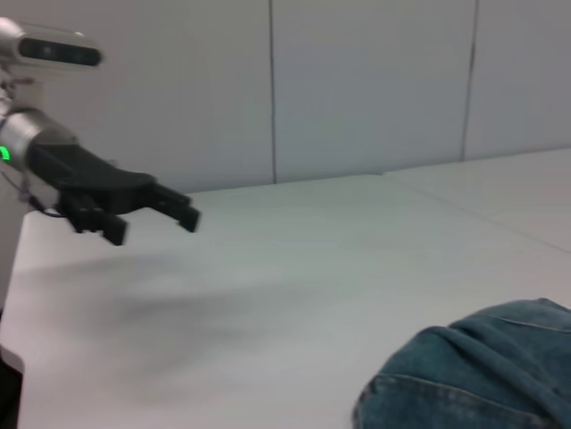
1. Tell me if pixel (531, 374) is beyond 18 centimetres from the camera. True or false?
true
